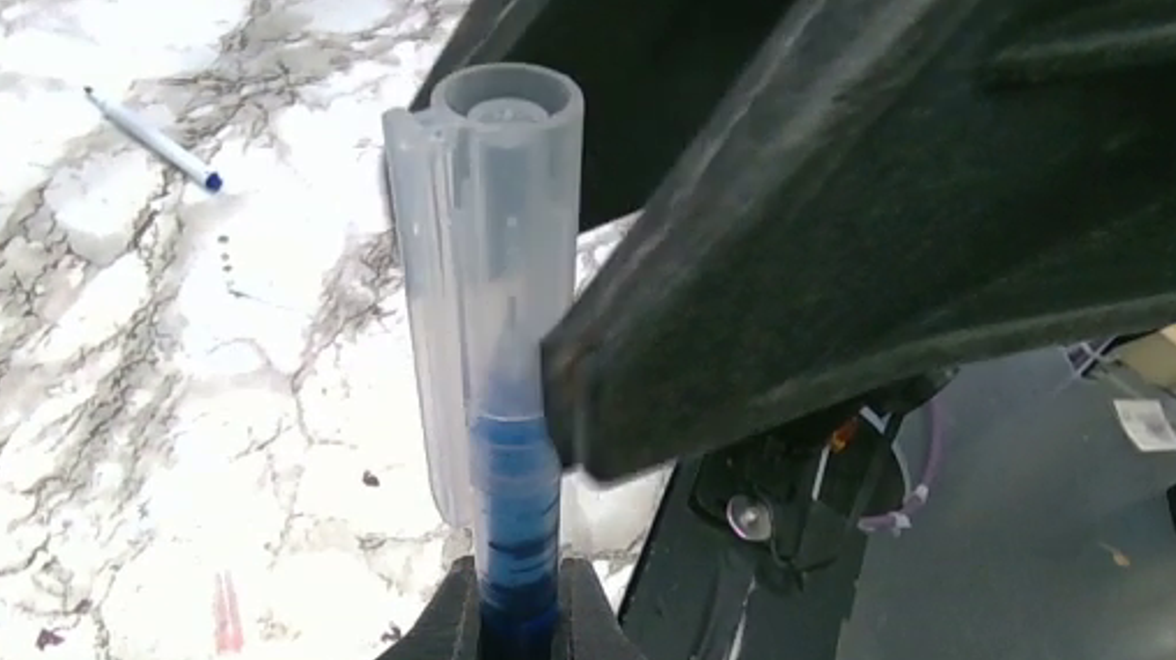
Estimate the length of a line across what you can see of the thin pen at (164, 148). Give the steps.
Physical span ~ 8.9 cm
Edges: (84, 90), (219, 188)
Span in the image = sqrt((219 - 84)**2 + (188 - 90)**2) = 167 px
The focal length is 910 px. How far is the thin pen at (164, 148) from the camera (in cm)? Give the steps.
Distance from the camera = focal length * physical span / span in the image = 910 * 8.9 / 167 = 48.5 cm
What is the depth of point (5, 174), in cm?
44.2
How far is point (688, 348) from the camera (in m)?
0.060
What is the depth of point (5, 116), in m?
0.458
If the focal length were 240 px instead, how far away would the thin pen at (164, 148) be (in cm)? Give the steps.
Distance from the camera = focal length * physical span / span in the image = 240 * 8.9 / 167 = 12.8 cm
